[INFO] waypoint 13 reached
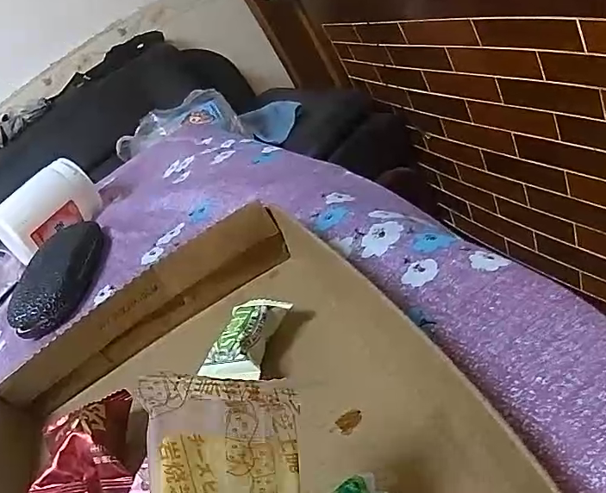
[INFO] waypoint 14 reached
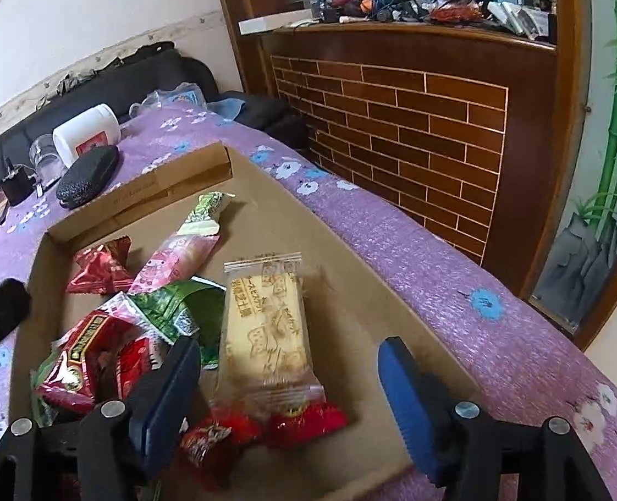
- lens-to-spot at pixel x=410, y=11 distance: 0.65 m.
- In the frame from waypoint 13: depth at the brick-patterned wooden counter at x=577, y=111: 0.73 m.
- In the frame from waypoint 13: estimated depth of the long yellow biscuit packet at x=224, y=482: 0.11 m.
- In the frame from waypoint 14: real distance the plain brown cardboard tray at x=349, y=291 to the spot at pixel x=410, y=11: 0.80 m.
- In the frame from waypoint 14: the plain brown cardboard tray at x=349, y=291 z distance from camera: 0.19 m.
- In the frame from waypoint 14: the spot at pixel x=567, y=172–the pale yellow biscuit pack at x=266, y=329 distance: 0.77 m.
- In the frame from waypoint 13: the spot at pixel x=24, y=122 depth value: 1.51 m.
